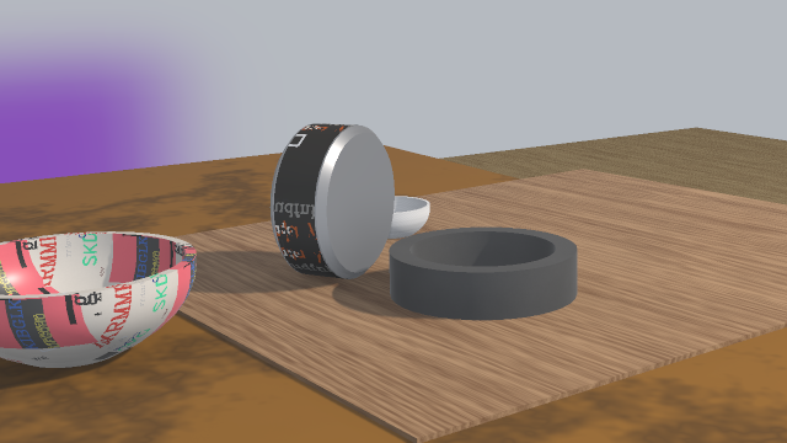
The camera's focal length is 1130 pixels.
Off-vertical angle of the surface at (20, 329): 22°
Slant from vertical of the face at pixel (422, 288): 0°
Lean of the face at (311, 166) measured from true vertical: 37°
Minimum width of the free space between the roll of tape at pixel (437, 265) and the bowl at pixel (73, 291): 10.2 centimeters
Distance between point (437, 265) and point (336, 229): 6.7 centimeters
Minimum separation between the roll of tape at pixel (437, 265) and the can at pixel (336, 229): 2.3 centimeters
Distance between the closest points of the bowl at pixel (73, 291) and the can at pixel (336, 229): 6.1 centimeters
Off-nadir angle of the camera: 77°
